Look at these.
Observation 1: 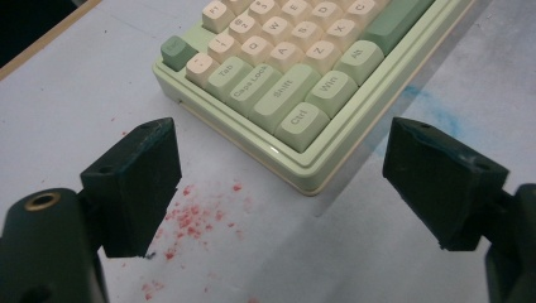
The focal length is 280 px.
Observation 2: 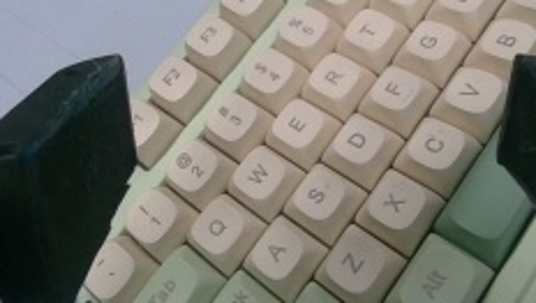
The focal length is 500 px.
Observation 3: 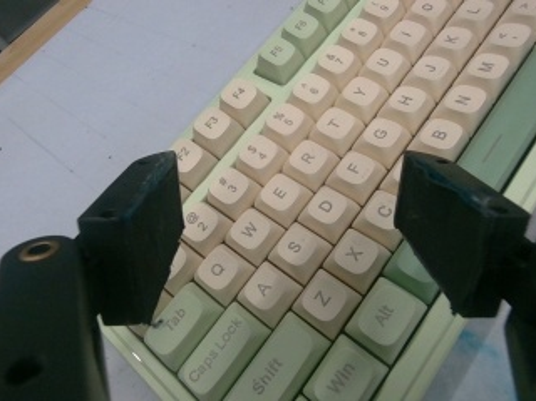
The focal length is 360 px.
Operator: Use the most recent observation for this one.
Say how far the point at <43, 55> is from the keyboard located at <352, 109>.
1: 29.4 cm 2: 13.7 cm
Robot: 1
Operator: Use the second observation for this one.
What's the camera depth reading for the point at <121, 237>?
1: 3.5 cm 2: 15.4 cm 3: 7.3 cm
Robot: 2
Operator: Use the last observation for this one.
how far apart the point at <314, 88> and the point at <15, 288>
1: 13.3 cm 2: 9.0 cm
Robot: 1
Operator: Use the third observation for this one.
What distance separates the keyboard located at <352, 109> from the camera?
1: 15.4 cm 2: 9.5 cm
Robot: 1
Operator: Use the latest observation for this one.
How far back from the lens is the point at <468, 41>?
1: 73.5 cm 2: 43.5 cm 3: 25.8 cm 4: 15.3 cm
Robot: 4
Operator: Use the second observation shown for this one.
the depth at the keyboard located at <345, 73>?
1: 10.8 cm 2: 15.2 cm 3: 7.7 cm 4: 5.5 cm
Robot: 2
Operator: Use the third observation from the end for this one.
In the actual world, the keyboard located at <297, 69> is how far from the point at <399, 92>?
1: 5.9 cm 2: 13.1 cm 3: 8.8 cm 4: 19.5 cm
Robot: 1
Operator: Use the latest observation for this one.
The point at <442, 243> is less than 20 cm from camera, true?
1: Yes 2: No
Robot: 1
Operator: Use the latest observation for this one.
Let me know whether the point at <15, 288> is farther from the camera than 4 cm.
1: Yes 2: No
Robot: 1
